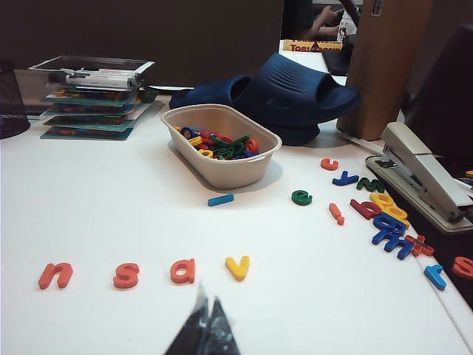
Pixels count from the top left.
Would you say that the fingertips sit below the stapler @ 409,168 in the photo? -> yes
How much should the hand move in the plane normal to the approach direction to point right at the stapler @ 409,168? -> right: 20.3 cm and down: 11.9 cm
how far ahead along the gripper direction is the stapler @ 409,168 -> 28.8 cm
